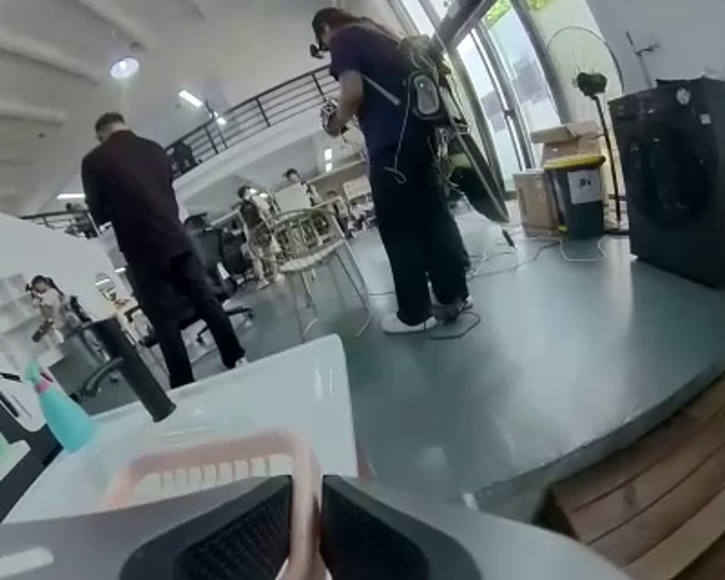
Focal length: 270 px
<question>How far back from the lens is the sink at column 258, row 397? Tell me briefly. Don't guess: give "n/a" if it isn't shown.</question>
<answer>About 31 cm.</answer>
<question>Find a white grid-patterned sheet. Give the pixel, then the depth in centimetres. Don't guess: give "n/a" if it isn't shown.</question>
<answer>n/a</answer>
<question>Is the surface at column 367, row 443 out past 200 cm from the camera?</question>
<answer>no</answer>
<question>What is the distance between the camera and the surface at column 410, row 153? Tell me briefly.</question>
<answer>The depth is 111 cm.</answer>
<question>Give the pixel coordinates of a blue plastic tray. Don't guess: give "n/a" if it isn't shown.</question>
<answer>n/a</answer>
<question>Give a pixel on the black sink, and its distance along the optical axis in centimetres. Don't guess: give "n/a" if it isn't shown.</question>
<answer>n/a</answer>
